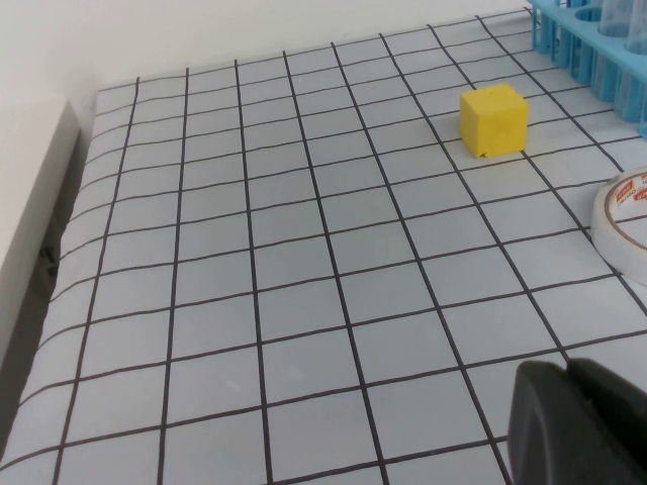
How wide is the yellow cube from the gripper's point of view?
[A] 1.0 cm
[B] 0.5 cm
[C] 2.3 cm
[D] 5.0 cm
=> [D] 5.0 cm
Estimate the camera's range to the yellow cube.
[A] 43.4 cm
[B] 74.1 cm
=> [A] 43.4 cm
